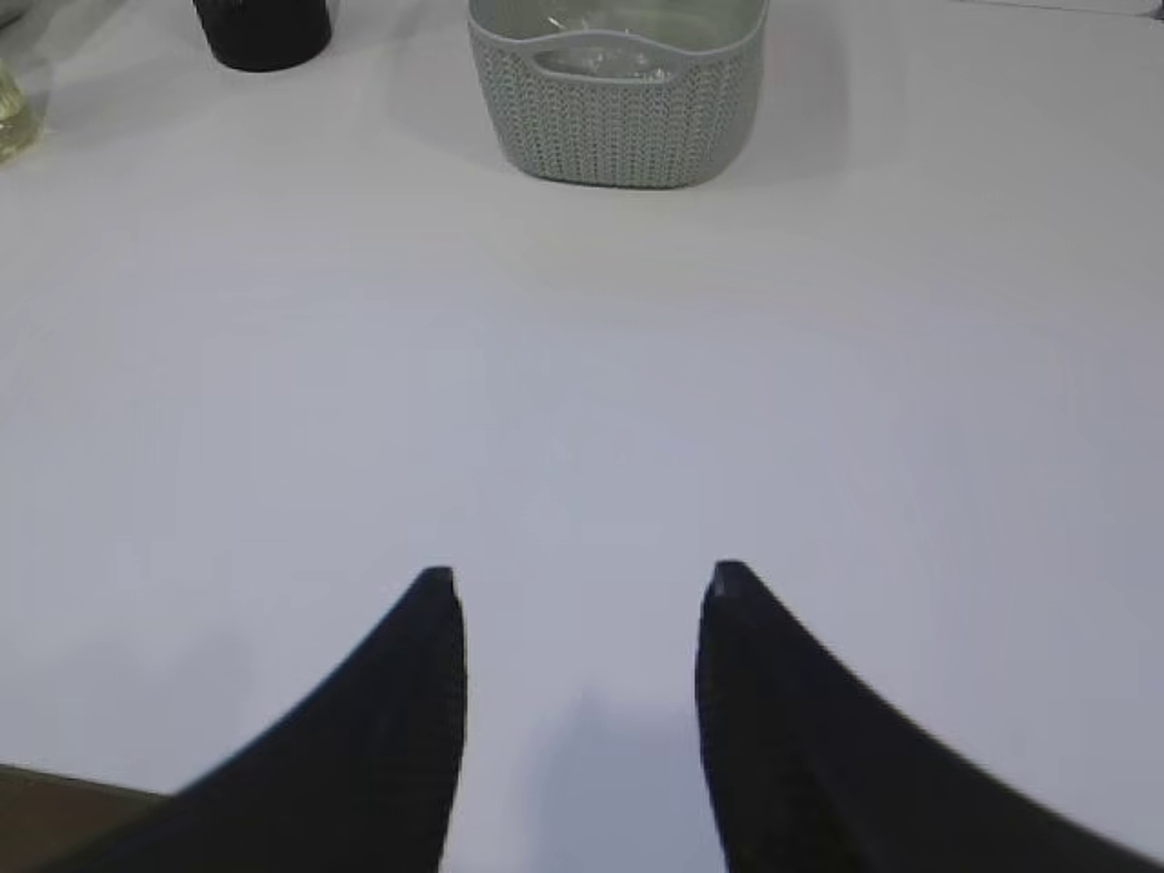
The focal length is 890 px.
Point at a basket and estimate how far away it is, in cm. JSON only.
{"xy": [668, 128], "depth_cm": 46.0}
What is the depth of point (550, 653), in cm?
33.8
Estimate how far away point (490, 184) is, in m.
0.502
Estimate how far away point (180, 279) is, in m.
0.458
